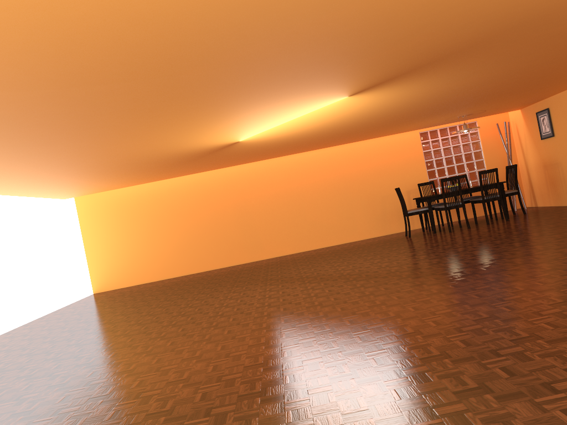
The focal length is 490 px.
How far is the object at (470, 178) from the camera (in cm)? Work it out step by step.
Endpoints: (471, 171), (471, 186)
Real size: about 24.2 cm
Apparent size = 186 - 171 = 15 px
Depth = focal length * real size / apparent size = 490 * 24.2 / 15 = 790.5 cm
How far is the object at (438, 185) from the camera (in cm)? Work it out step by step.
Endpoints: (437, 178), (439, 193)
Real size: about 23.9 cm
Apparent size = sqrt((439 - 437)^2 + (193 - 178)^2) = 15 px
Depth = focal length * real size / apparent size = 490 * 23.9 / 15 = 780.7 cm
